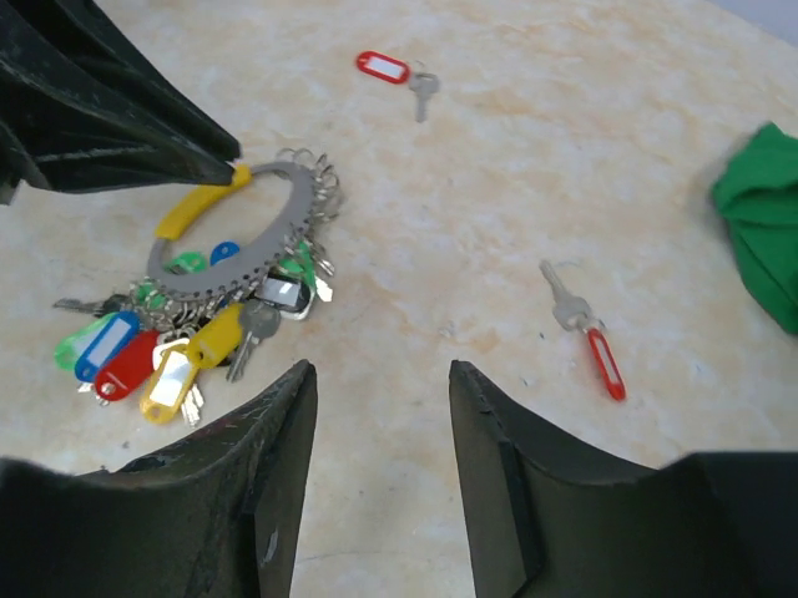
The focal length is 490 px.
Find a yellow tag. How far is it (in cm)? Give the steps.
Position in the image: (220, 336)
Opposite edges: (208, 324), (232, 351)
Span in pixels = sqrt((232 - 208)^2 + (351 - 324)^2) = 36 px
Real span ≈ 2.1 cm
Depth = focal length * real span / span in pixels = 490 * 2.1 / 36 = 28.6 cm
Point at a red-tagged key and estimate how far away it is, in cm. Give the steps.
Position in the image: (129, 370)
Opposite edges: (118, 354), (144, 381)
Span in pixels = sqrt((144 - 118)^2 + (381 - 354)^2) = 37 px
Real span ≈ 2.2 cm
Depth = focal length * real span / span in pixels = 490 * 2.2 / 37 = 29.1 cm
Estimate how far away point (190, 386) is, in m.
0.288
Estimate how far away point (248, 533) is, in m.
0.075
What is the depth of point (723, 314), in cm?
33.1
